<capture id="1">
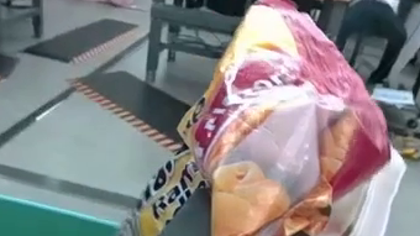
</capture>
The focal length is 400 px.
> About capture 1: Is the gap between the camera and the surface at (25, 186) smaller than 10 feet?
Yes
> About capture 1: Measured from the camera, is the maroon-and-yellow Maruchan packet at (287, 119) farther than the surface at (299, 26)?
No
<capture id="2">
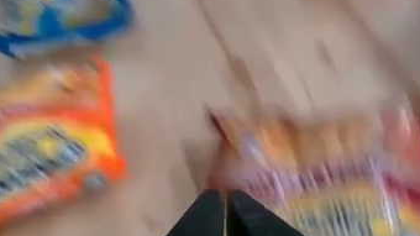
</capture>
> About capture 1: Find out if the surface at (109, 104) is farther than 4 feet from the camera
Yes
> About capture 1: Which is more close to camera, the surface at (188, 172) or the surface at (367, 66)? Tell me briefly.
The surface at (188, 172) is closer to the camera.
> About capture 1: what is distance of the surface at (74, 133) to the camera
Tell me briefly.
About 7.0 feet from the camera.
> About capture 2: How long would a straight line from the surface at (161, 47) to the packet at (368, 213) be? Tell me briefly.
0.7 feet
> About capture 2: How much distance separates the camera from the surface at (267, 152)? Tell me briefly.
0.8 feet.
